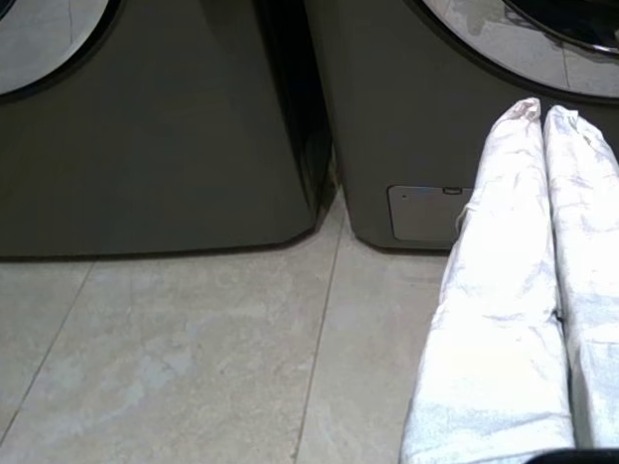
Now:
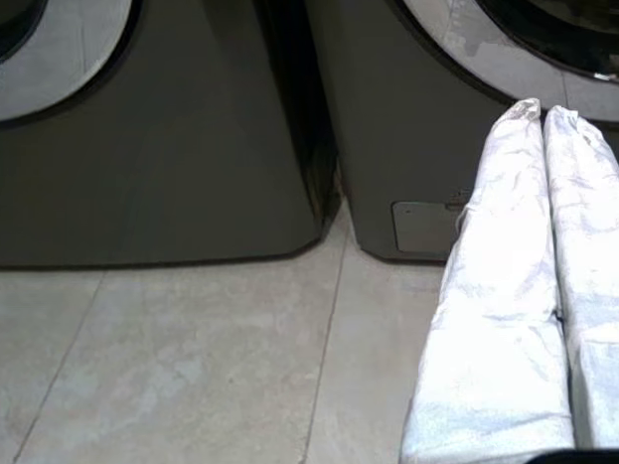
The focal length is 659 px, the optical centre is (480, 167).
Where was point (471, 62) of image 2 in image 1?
[472, 39]
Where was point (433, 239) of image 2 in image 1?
[431, 227]
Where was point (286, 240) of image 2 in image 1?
[279, 230]
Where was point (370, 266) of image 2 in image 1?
[365, 256]
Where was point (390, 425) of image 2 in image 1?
[386, 417]
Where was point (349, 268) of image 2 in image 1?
[344, 258]
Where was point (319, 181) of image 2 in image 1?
[313, 170]
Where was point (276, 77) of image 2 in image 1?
[267, 54]
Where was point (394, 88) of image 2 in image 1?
[389, 63]
